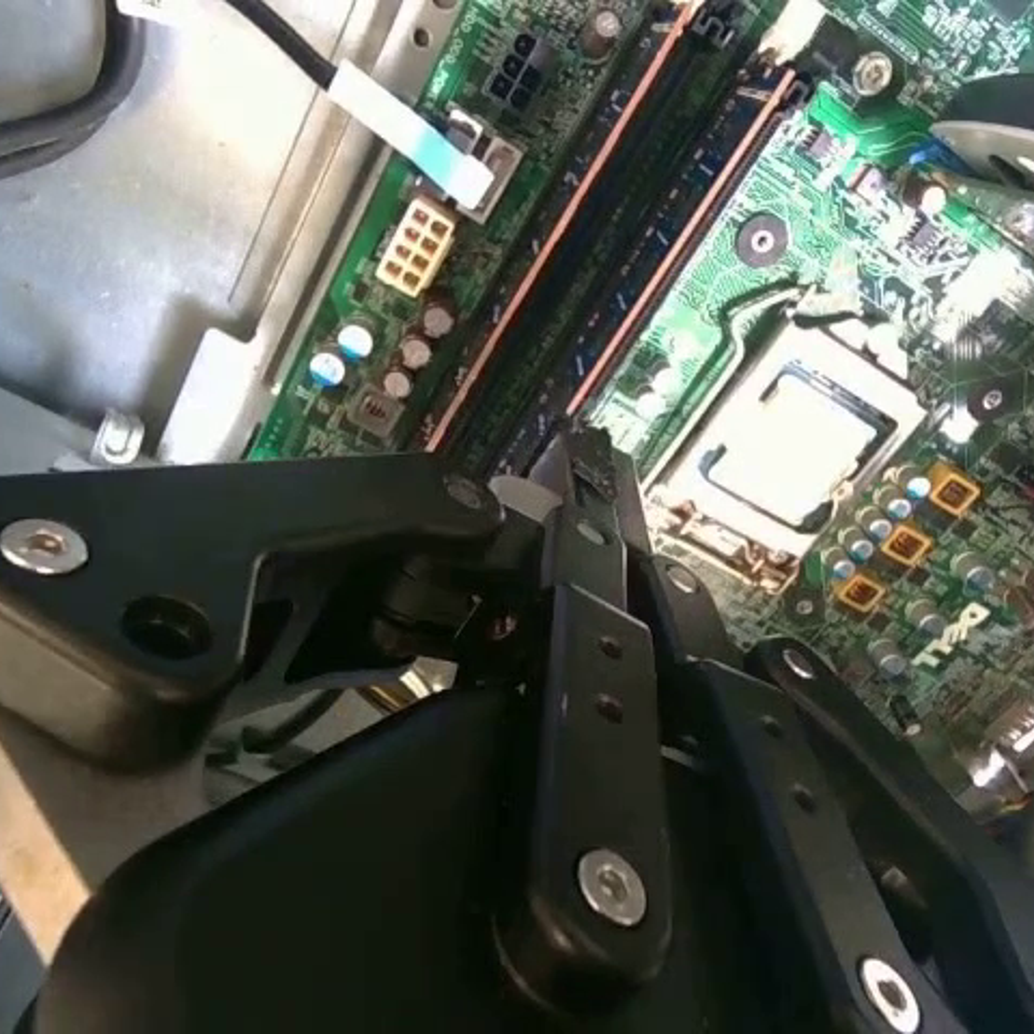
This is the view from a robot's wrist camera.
Before I do anything, I need to know how wide the square silver processor is.
=> Maybe 55 millimetres.
Find the distance between the square silver processor and the camera.
=> 212 millimetres, roughly.
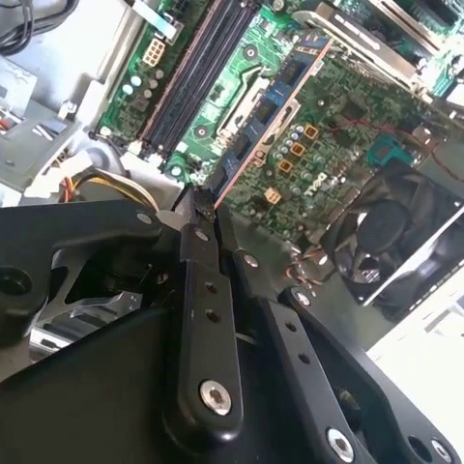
Before I do anything, I need to know how wide the fan is.
=> Maybe 91 millimetres.
Find the distance between the fan and the camera.
=> 258 millimetres, roughly.
